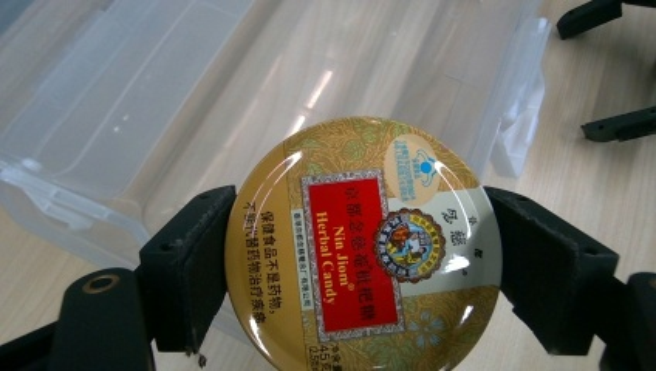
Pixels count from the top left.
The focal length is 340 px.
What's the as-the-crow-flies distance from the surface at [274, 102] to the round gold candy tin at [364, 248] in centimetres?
Approx. 21.0 cm
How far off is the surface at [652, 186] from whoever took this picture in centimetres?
Approx. 24.5 cm
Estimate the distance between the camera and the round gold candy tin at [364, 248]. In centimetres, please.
Approx. 8.1 cm
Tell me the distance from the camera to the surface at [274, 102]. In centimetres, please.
Approx. 26.7 cm
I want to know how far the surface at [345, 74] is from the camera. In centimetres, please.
Approx. 27.6 cm
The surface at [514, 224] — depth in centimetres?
Approx. 8.3 cm
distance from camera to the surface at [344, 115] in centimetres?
Approx. 26.4 cm
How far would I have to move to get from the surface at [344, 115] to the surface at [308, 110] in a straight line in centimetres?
Approx. 2.8 cm
